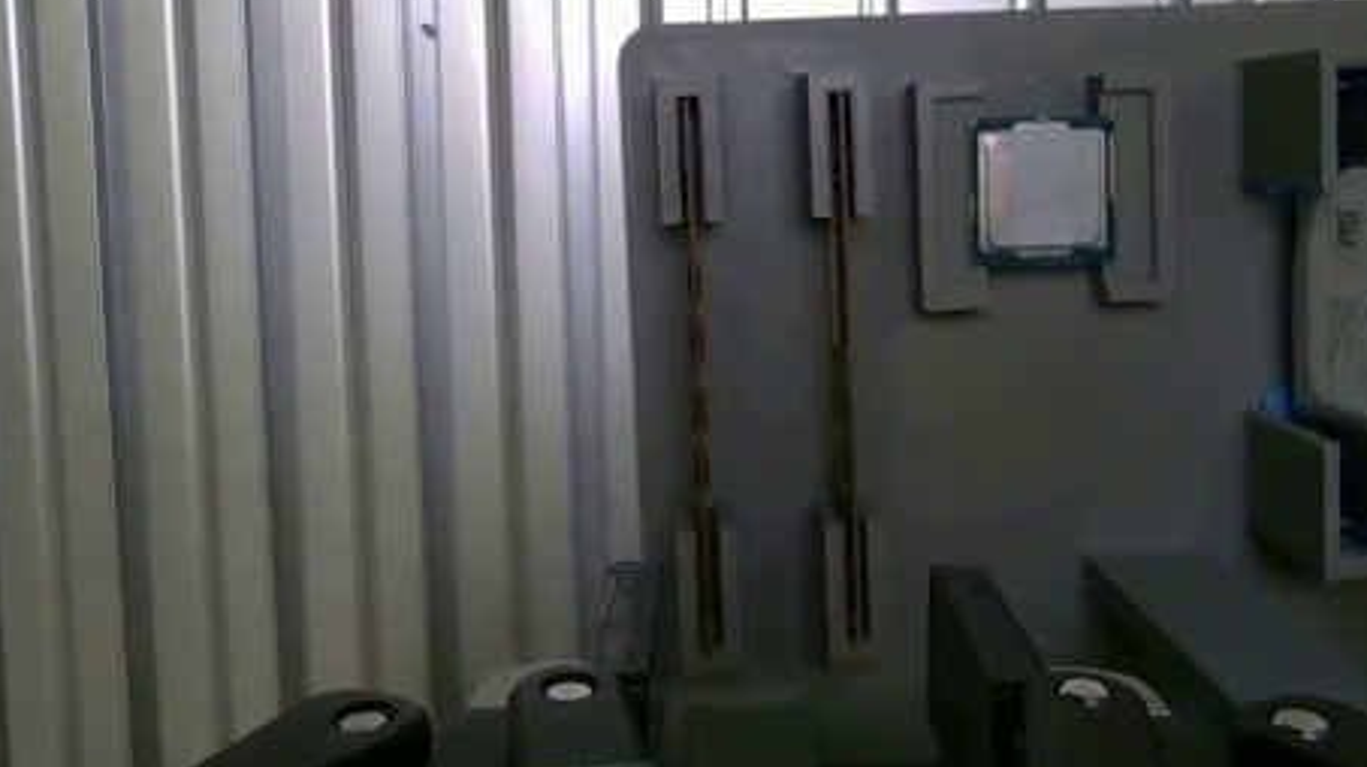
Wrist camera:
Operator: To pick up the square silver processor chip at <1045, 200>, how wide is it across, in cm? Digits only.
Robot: 3.3
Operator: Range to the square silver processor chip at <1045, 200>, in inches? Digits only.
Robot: 11.7
